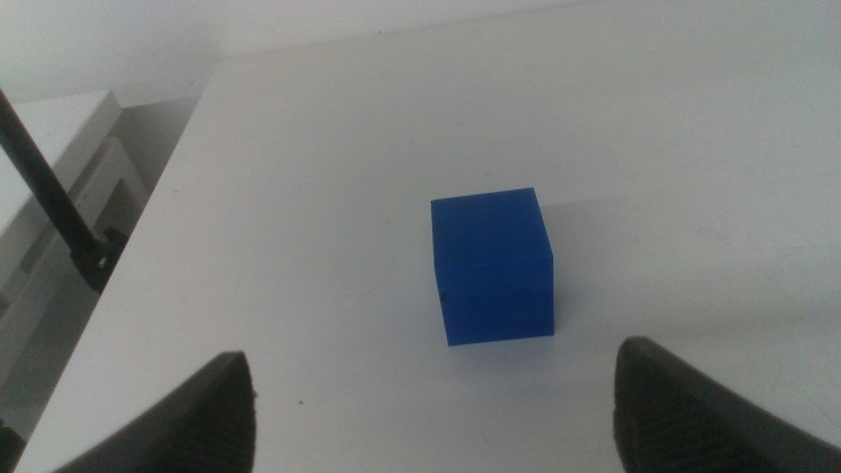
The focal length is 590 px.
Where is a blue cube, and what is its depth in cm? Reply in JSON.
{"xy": [489, 267], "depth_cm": 23.2}
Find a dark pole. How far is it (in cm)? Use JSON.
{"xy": [51, 197], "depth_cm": 42.3}
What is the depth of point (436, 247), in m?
0.24
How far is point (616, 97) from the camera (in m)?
0.42
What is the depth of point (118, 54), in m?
0.58
